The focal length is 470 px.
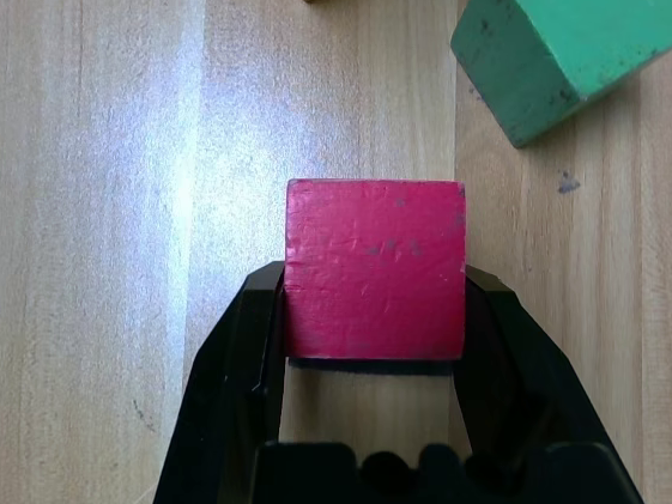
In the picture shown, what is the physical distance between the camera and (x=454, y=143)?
0.148 meters

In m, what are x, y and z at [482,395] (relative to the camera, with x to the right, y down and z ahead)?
(0.031, 0.031, 0.101)

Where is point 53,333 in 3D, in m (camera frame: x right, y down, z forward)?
(-0.090, 0.026, 0.148)

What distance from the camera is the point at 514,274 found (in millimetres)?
145

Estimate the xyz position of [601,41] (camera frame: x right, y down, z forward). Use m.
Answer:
(0.064, -0.051, 0.114)

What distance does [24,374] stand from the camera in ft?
0.481

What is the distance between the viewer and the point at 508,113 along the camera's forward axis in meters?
0.141

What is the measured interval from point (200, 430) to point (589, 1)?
0.127 m

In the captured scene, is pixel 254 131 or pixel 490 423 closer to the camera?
pixel 490 423

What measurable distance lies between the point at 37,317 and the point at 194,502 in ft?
0.380

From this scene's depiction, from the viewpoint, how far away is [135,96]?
0.151 m

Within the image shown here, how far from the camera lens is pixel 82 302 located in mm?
148

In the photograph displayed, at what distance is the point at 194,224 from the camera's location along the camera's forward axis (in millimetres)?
149

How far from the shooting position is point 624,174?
0.146 metres

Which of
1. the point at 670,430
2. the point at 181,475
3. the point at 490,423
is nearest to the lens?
the point at 181,475

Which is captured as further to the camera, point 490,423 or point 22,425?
point 22,425

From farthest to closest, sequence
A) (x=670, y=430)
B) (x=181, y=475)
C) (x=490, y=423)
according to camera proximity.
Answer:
1. (x=670, y=430)
2. (x=490, y=423)
3. (x=181, y=475)

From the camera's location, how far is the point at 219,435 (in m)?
0.071

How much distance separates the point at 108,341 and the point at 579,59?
0.154 meters

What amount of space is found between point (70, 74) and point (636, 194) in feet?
0.601

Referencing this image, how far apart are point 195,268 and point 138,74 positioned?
0.066 meters

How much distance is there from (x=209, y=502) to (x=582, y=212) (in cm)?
13.2

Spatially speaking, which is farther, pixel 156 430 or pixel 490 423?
pixel 156 430
